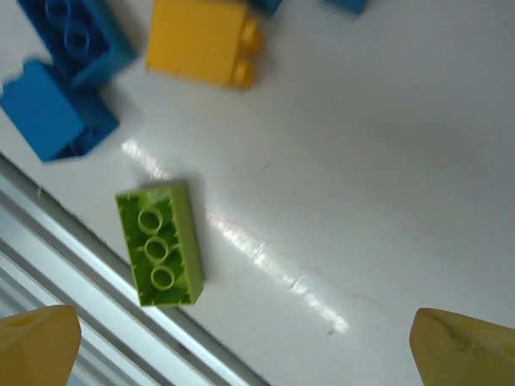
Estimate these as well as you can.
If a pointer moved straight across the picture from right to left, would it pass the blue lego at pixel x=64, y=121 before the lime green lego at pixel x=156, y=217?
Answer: no
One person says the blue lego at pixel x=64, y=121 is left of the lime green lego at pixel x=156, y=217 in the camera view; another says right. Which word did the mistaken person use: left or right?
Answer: right
